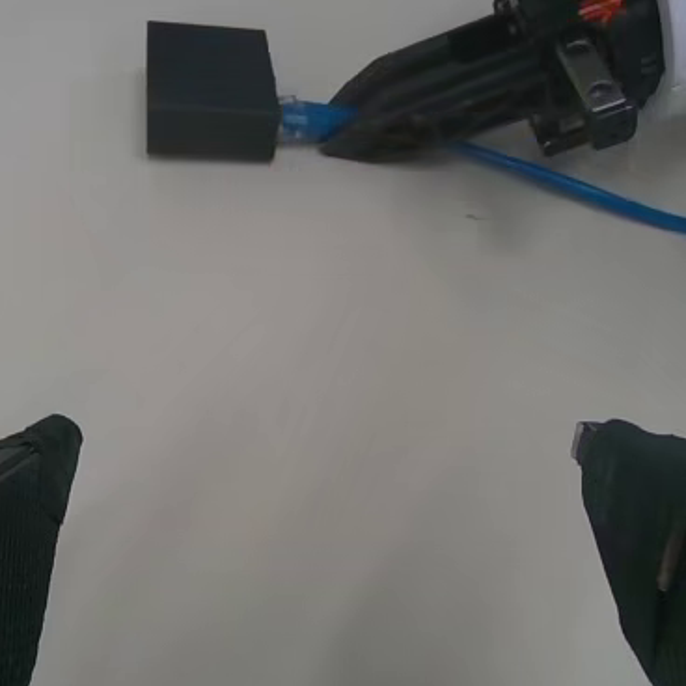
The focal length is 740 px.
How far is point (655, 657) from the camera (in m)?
0.080
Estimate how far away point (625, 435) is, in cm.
8.9
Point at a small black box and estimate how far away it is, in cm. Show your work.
Location: (213, 86)
Edge pixels: (148, 87), (276, 95)
Size in pixels = √((276 − 148)² + (95 − 87)²) = 128 px
Physical size ≈ 4.3 cm
Depth = focal length × physical size / size in pixels = 740 × 4.3 / 128 = 24.9 cm
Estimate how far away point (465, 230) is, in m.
0.257
